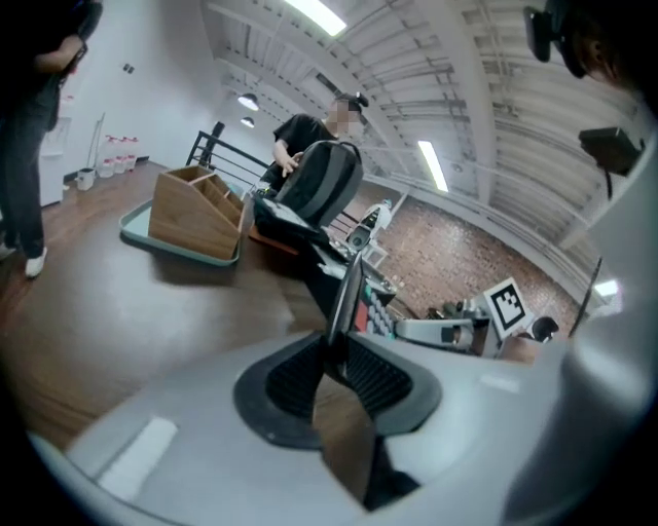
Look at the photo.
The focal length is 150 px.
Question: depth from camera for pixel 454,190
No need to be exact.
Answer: ~2.8 m

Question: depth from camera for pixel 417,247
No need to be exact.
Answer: ~3.4 m

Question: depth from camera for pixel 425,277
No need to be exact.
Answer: ~3.1 m

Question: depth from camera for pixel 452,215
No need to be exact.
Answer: ~2.9 m

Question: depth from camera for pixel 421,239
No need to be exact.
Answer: ~3.4 m

